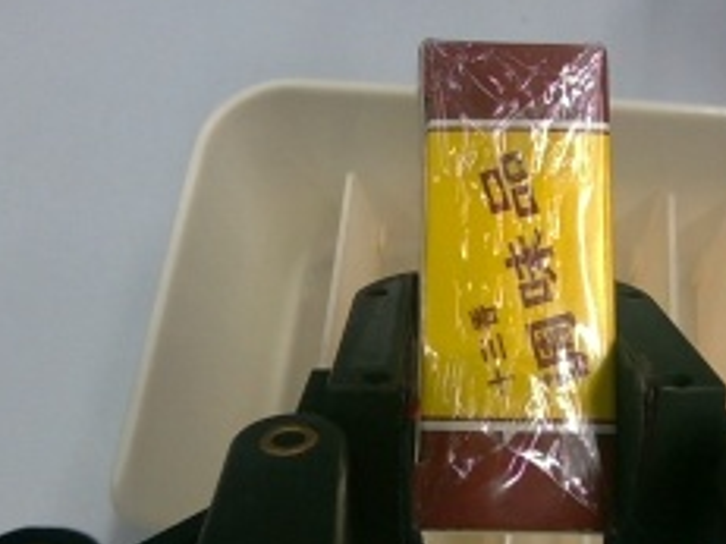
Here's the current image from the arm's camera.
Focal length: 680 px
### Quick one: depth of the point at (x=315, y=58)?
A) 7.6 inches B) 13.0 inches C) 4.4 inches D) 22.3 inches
B

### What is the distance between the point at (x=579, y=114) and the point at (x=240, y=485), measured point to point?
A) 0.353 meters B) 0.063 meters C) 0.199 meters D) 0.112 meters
B

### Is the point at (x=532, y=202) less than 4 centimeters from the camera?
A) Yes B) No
B

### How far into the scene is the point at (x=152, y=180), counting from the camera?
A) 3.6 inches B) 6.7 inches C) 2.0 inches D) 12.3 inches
D

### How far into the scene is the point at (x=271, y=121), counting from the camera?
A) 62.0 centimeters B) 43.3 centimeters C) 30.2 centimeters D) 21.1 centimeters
D

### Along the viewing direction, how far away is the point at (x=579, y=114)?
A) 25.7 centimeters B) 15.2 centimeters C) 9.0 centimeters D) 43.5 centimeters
C

